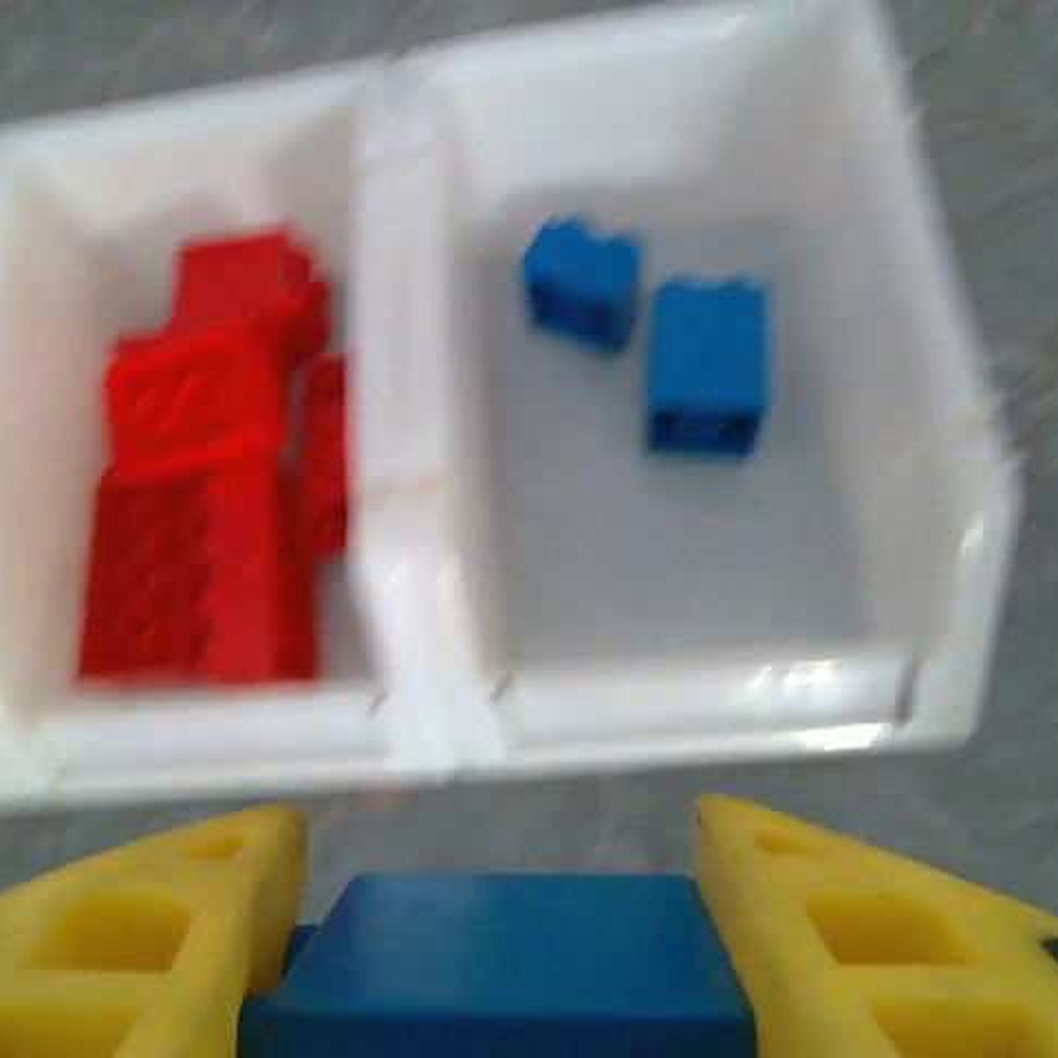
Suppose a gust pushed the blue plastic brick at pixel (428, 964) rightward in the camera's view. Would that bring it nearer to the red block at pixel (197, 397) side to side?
no
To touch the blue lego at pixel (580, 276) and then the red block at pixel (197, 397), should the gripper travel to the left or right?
left
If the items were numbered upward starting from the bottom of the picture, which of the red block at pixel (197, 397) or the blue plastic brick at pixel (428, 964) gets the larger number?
the red block
